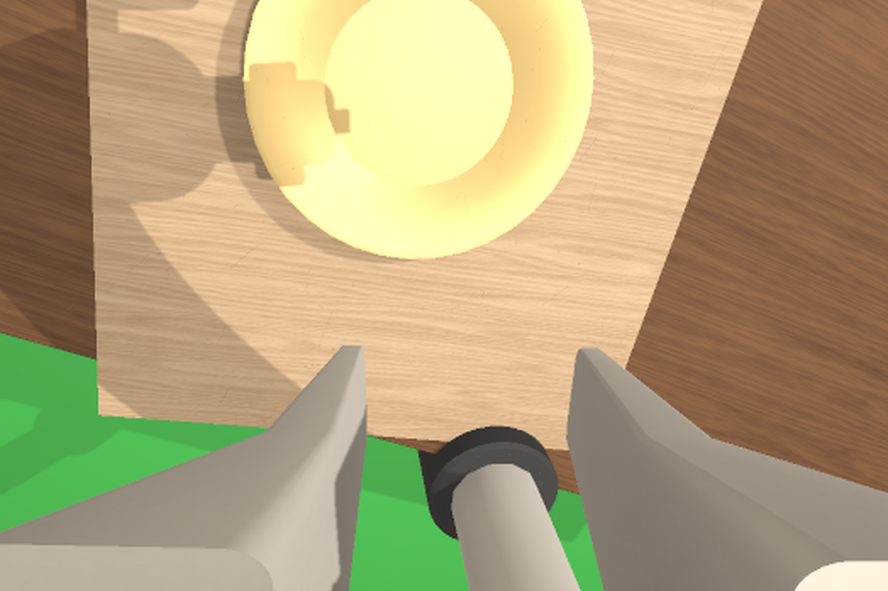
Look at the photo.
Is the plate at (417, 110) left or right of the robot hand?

left

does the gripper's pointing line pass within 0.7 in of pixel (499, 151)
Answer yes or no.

no

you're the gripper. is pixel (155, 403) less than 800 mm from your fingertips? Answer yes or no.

yes

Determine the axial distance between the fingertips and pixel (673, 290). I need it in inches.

10.6 in

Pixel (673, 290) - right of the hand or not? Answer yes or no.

yes

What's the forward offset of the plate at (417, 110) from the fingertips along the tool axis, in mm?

242 mm

